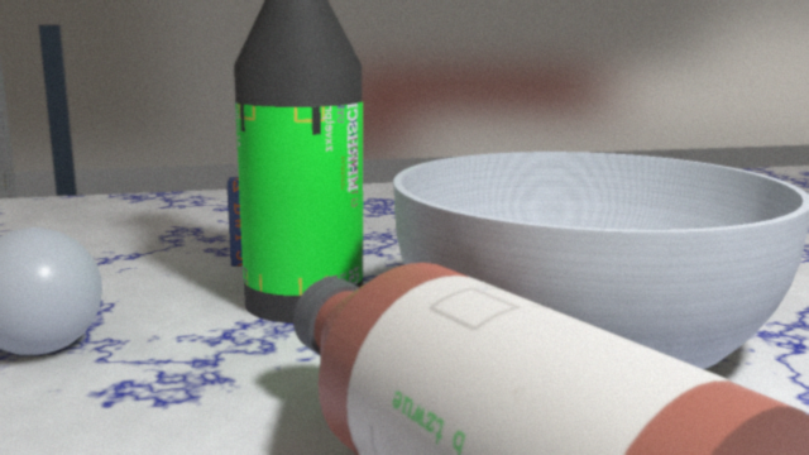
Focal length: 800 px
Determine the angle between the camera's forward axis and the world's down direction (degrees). about 76°
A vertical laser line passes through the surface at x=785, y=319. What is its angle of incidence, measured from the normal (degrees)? about 0°
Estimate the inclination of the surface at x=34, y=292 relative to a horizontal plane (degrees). about 76°
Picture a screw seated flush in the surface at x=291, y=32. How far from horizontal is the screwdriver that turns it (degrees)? about 28°
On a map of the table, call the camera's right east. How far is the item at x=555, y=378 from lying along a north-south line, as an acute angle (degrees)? about 35°
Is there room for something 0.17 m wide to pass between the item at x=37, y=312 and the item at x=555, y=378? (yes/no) no
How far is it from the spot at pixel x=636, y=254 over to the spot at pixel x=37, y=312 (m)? about 0.24 m
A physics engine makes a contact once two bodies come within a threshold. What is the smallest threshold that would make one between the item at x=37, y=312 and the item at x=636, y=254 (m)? about 0.14 m
